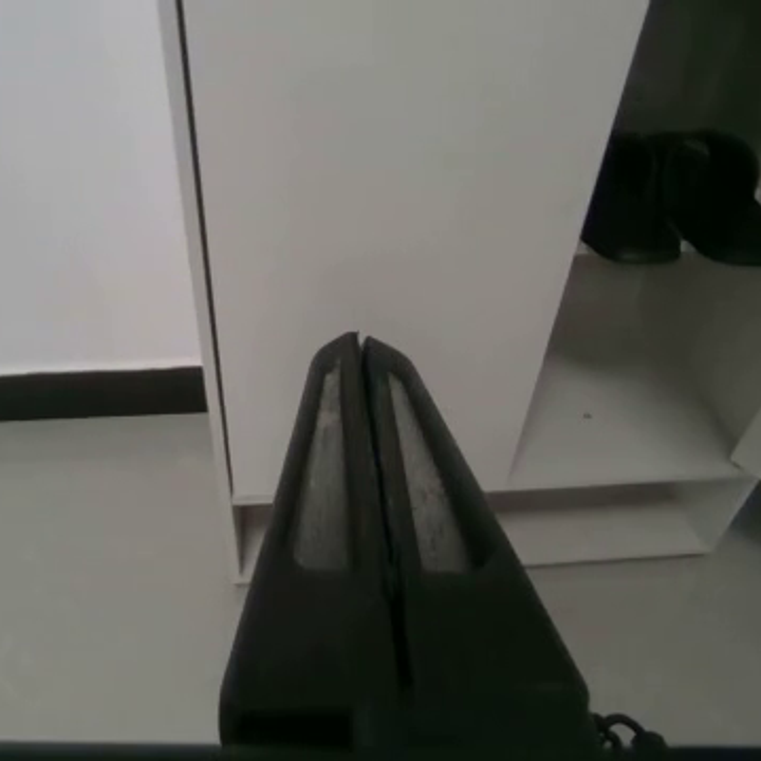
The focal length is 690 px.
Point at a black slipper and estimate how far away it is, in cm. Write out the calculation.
Position in the image: (713, 170)
Edges: (671, 218), (755, 187)
Size in pixels = √((755 − 671)² + (218 − 187)²) = 90 px
Real size ≈ 7.0 cm
Depth = focal length × real size / size in pixels = 690 × 7.0 / 90 = 53.7 cm
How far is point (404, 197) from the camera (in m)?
0.391
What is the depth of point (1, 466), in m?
0.764
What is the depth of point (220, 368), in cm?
46.0
